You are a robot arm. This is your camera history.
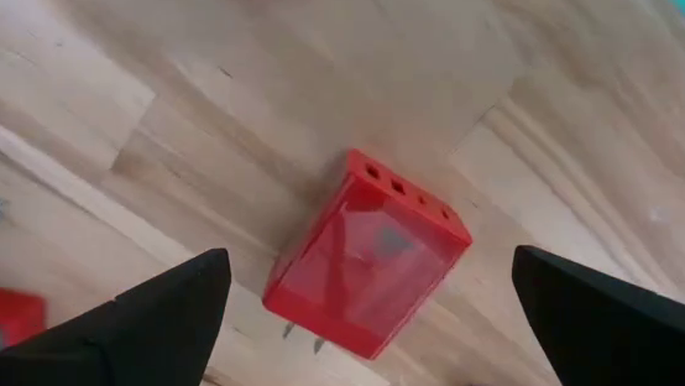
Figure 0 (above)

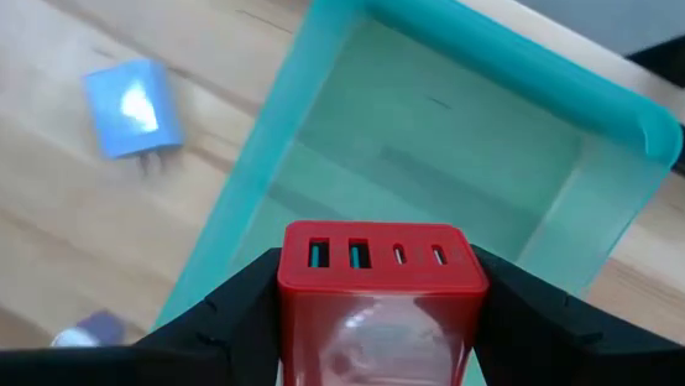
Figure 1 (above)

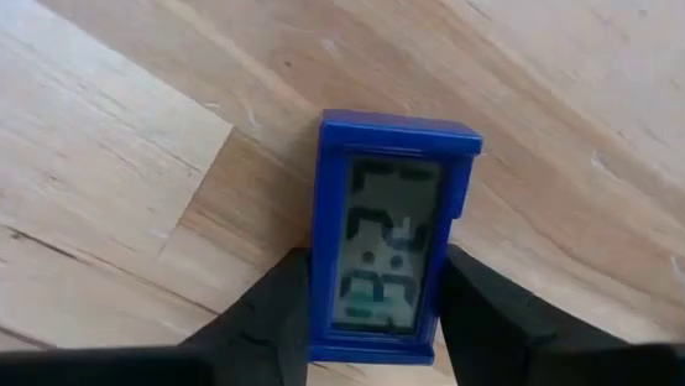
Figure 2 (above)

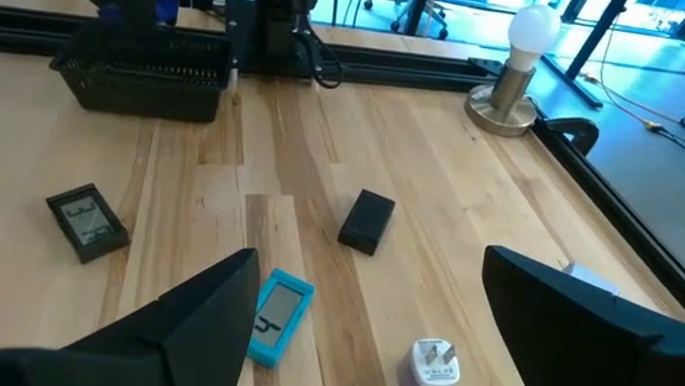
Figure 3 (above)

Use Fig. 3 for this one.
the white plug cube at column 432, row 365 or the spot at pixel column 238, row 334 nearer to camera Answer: the spot at pixel column 238, row 334
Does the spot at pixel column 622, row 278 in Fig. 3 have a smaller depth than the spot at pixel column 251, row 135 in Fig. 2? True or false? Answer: false
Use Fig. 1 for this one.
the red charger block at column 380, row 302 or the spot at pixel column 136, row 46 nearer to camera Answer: the red charger block at column 380, row 302
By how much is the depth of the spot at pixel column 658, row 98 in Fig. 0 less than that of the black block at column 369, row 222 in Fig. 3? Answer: 22 centimeters
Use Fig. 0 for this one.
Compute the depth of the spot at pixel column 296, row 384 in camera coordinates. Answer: 18 centimeters
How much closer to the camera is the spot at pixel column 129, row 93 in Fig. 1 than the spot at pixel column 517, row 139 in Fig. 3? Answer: 31 centimeters
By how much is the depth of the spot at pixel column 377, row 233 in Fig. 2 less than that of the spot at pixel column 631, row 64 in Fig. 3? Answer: 339 centimeters
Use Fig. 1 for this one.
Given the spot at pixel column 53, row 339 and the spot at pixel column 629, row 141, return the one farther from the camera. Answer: the spot at pixel column 53, row 339
